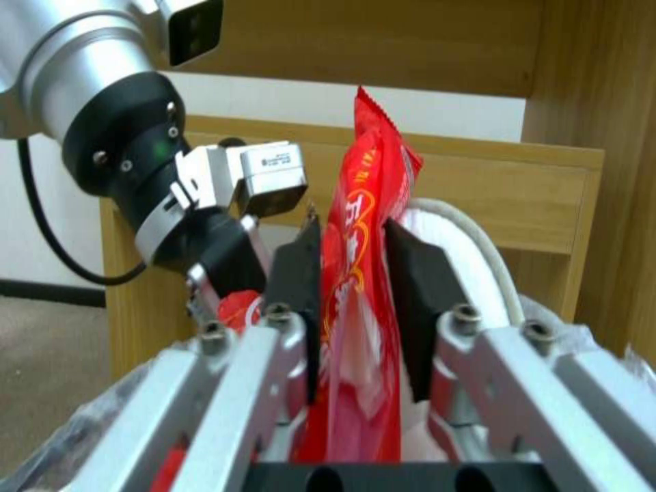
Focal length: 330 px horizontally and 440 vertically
line length the surface at <497, 134> to the surface at <20, 74> - 97 cm.
line length the surface at <151, 331> to the surface at <81, 149> - 33 cm.
line length the surface at <501, 82> to the surface at <50, 333> - 129 cm.
depth to the surface at <20, 74> - 16 cm.
the surface at <50, 333> observed depth - 98 cm.
distance from camera to the surface at <501, 82> - 65 cm.
range to the surface at <81, 149> - 16 cm.
the surface at <21, 101> camera range - 17 cm.
